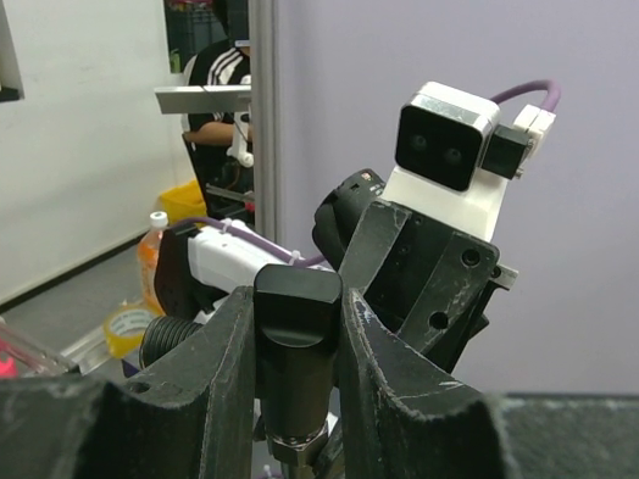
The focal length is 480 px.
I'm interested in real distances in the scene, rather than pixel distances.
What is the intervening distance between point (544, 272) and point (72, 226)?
2.372m

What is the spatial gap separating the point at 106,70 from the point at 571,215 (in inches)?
93.96

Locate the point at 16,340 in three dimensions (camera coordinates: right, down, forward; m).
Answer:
(-0.522, 0.175, 0.802)

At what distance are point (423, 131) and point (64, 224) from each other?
99.22 inches

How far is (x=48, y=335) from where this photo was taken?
2112mm

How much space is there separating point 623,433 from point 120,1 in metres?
2.786

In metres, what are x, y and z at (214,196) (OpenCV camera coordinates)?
(-0.371, -0.150, 1.676)

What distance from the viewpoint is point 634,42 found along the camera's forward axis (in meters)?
0.485

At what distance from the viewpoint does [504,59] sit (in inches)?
21.55

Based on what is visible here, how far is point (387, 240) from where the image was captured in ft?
0.747

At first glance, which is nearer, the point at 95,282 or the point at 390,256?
the point at 390,256

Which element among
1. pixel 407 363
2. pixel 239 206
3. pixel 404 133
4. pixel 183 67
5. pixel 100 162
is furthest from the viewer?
pixel 183 67

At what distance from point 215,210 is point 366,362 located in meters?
1.691

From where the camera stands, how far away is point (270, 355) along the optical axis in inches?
5.32

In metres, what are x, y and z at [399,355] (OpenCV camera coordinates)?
(0.015, 0.022, 0.091)

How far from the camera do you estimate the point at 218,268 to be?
0.461 metres

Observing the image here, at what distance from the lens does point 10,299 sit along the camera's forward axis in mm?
2213

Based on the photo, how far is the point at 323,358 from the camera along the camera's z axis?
0.138 meters

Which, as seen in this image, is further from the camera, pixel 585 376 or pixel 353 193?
pixel 585 376

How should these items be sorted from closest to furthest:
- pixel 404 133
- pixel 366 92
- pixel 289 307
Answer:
1. pixel 289 307
2. pixel 404 133
3. pixel 366 92

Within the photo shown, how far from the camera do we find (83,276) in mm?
2558

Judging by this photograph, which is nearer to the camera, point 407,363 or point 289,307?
point 407,363

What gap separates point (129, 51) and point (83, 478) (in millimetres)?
2783
